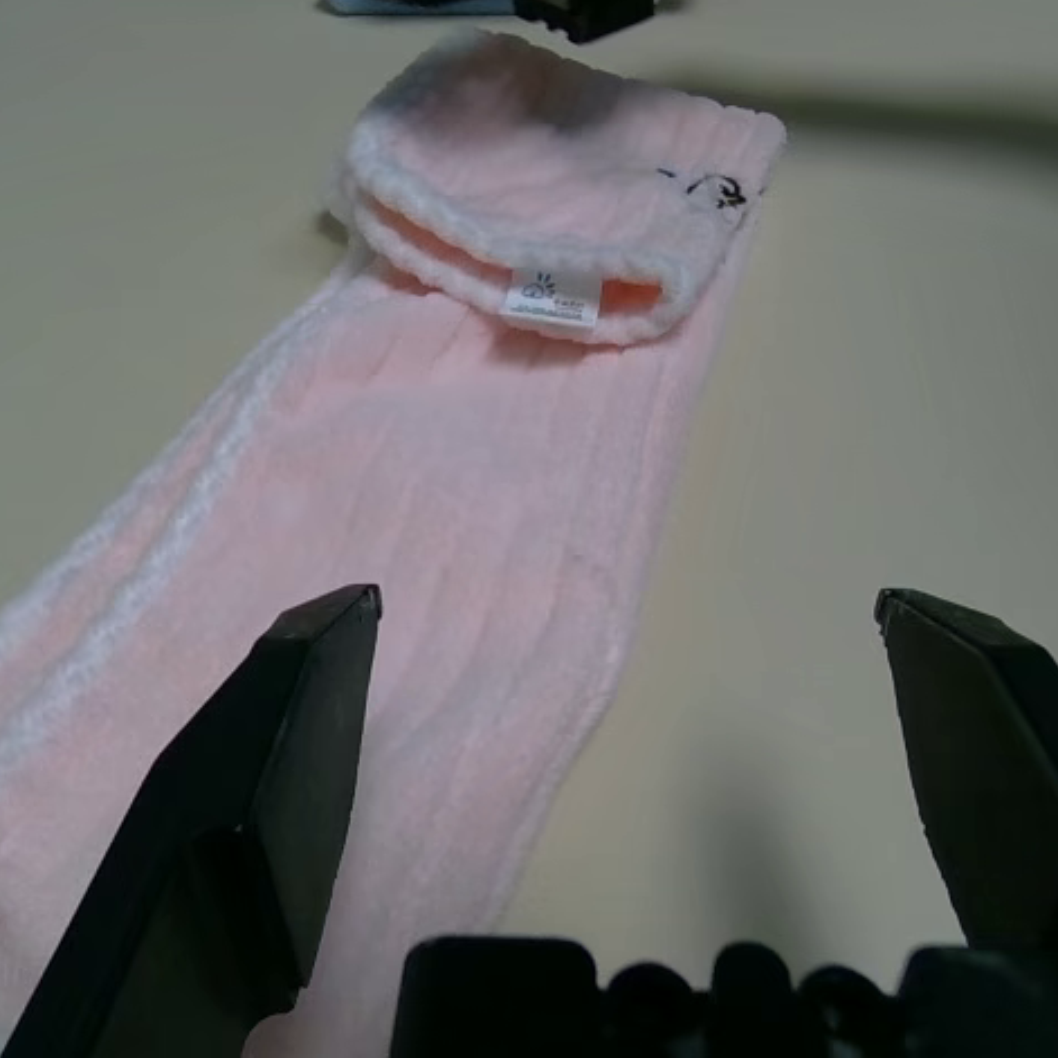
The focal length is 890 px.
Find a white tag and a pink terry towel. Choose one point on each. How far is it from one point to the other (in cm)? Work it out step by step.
White tag: at (542, 295), depth ≈ 24.1 cm
Pink terry towel: at (459, 427), depth ≈ 23.0 cm
Gap in the image plane ≈ 4.3 cm
Depth gap = 24.1 - 23.0 = 1.1 cm
Straight-line distance = sqrt(gap in the image plane^2 + depth gap^2) = sqrt(4.3^2 + 1.1^2) = 4.4 cm
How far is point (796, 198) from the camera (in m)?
0.323
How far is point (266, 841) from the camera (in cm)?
7.6
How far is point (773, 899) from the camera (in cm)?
16.2
